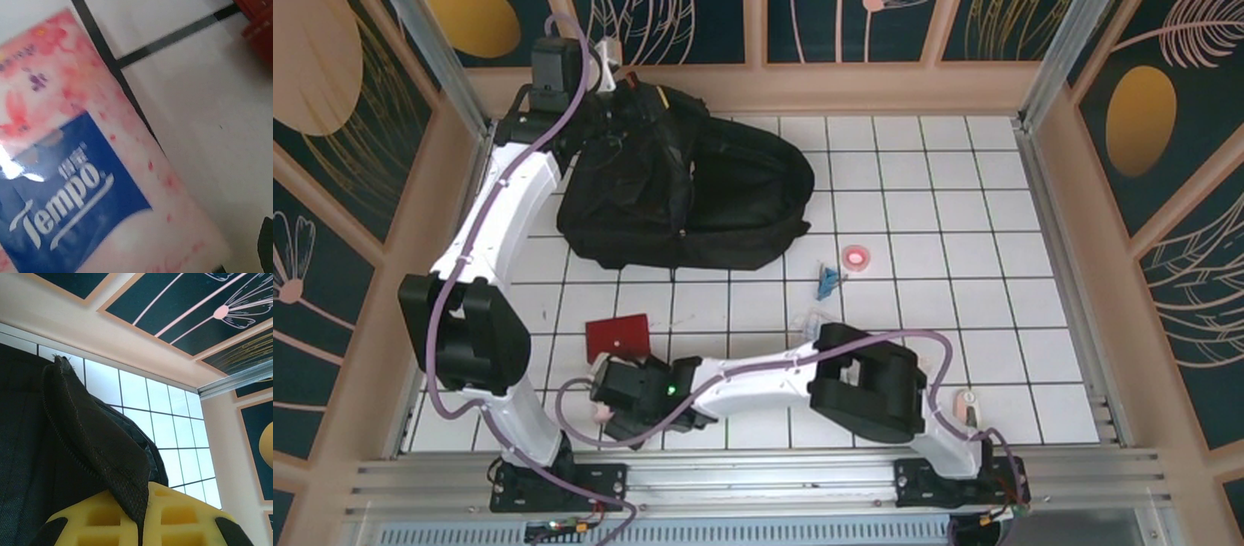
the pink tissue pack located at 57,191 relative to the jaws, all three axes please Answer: left by 0.016 metres, up by 0.027 metres, back by 0.012 metres
